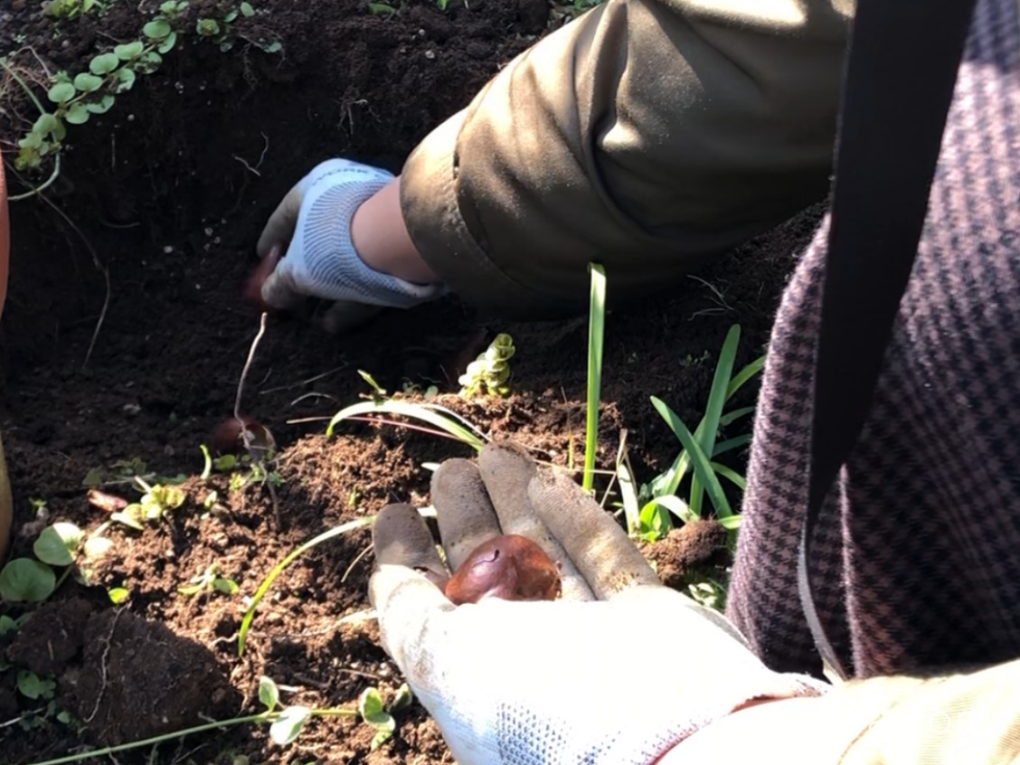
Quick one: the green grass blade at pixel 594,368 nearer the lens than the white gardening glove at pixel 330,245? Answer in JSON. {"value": true}
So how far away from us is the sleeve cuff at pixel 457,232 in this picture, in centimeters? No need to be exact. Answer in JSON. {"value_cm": 98}
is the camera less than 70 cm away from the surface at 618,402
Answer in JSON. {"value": false}
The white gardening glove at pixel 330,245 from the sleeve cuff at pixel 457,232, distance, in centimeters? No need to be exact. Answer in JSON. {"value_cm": 13}
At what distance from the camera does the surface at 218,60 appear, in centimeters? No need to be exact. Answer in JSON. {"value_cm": 109}
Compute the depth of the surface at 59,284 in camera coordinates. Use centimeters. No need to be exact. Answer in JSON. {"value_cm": 110}
